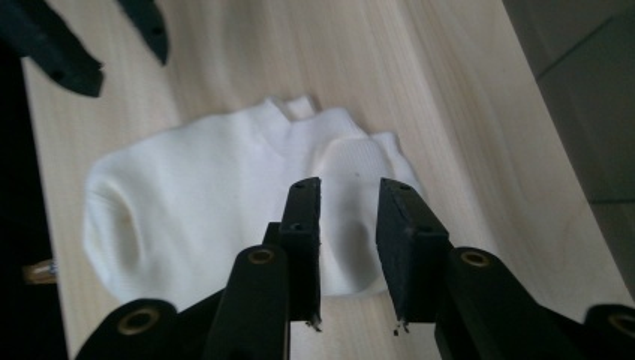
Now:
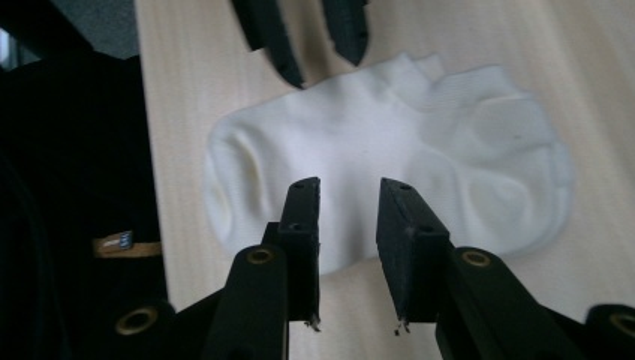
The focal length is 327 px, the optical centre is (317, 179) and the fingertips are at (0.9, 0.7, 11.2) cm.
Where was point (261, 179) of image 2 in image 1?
[137, 227]
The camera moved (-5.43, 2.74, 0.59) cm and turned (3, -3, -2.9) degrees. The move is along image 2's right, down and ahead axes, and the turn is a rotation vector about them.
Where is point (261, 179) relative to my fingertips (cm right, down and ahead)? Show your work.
Match in image 1: (137, 227)
Lens distortion: small
With the camera's turn undone = (137, 227) rotated by (-3, 3, 2.9) degrees = (155, 234)
Disparity in x = 155 - 261 = -106 px
Pixels from centre = 155 - 317 = -162 px
Depth = (focal length × move right - pixels from centre × move ahead) / disparity = (327 × (-5.43) - (-162) × 0.59) / (-106) = (-1775.61 - (-95.58)) / (-106) = -1680.03 / (-106) = 15.8 cm
Right of the camera = (x - centre x) × depth / focal length = (261 - 317) × 15.8 / 327 = -2.7 cm
Down from the camera = (y - centre y) × depth / focal length = (179 - 179) × 15.8 / 327 = 0.0 cm
Offset = (right, down, depth) - fingertips = (-2.7, 0.0, 15.8) - (0.9, 0.7, 11.2) = (-3.6, -0.7, 4.6) cm
Would closing now pinch that exact spot? no
